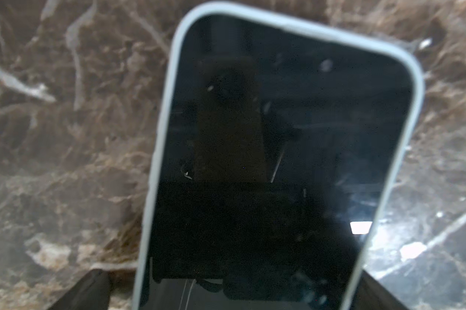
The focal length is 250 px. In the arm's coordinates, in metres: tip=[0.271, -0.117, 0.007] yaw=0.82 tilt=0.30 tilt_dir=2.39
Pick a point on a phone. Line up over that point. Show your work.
Phone: pixel (292, 102)
Spot straight below the gripper: (223, 287)
Error right in the image ≈ 0.023 m
Error up in the image ≈ 0.065 m
Image right, in the arm's axes = (cos(yaw), sin(yaw)) = (cos(0.82), sin(0.82)) = (0.682, 0.731)
Image up, in the arm's axes = (-sin(yaw), cos(yaw)) = (-0.731, 0.682)
Move = error right · image right + error up · image up = 0.023 · (0.682, 0.731) + 0.065 · (-0.731, 0.682) = (-0.032, 0.061) m
Goal = tip + move = (0.271, -0.117) + (-0.032, 0.061) = (0.239, -0.056) m
Length of the move = √((-0.032)² + 0.061²) = 0.069 m
Already lined up (within 0.02 m)? 0.069 ≥ 0.02, so no
